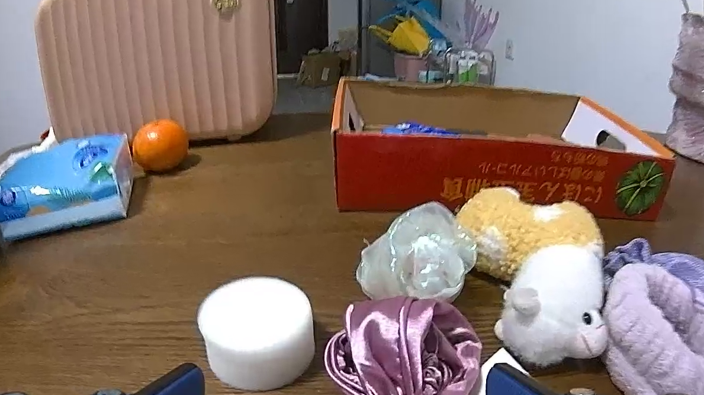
Input: If the pink satin scrunchie at pixel (396, 389) had to go to where the blue tissue pack at pixel (59, 185) is, what would the move be in the camera's left/right, up/down and forward/back directions? (in centimeters) Use signs: + is left and down and forward.
Output: 27.9, -11.9, 16.2
Input: To bring the blue tissue pack to the white foam cylinder, should the robot move it toward the left or the right side of the image?
Output: right
Input: Which way does the pink satin scrunchie need to move relative to the camera to reach the pink suitcase at pixel (160, 52), farther or closer?
Output: farther
Input: To place the pink suitcase at pixel (160, 52) at the pink satin scrunchie, which direction across the image would it travel, left or right?
Output: right
Input: I need to know whether the white foam cylinder is too wide for fingers that open to 10 centimeters. Is it?
Output: No
